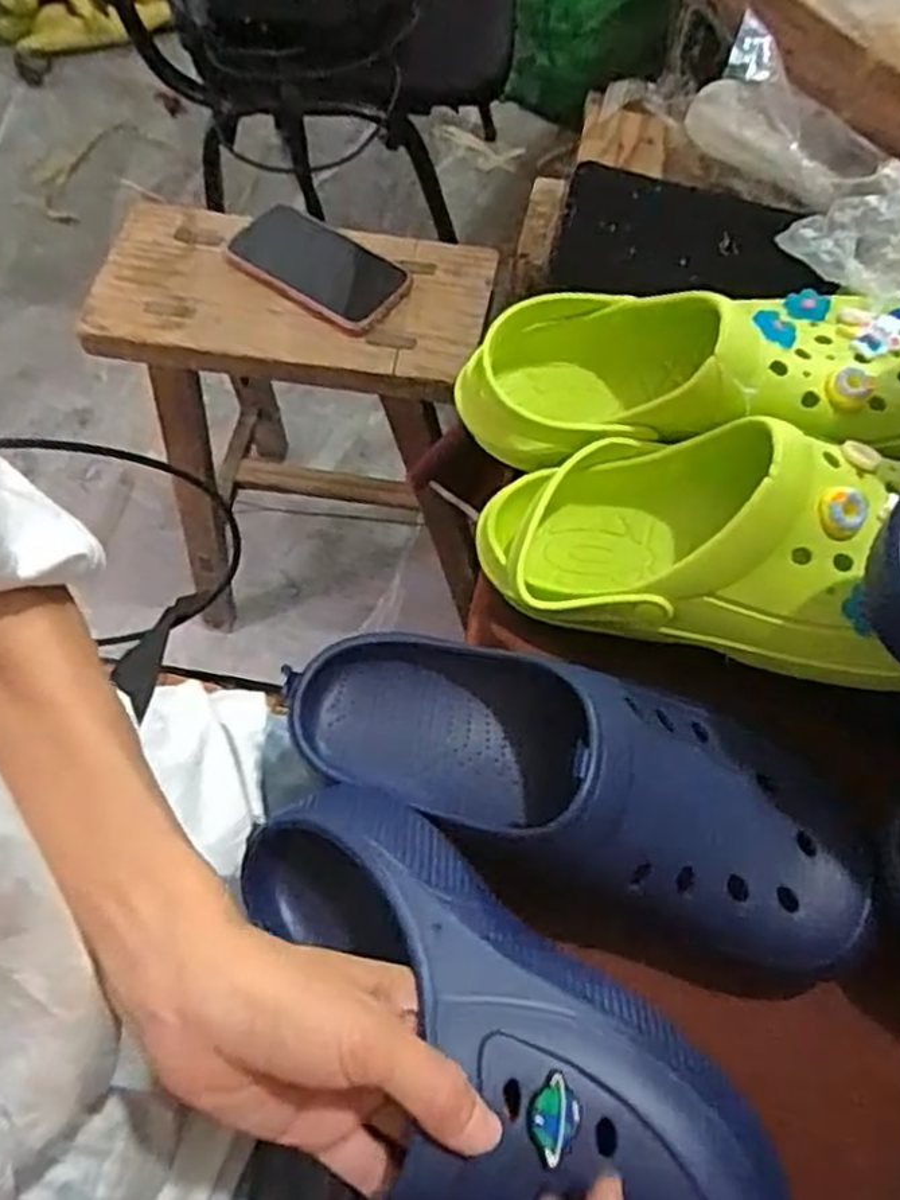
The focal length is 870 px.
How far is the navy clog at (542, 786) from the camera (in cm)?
40.6
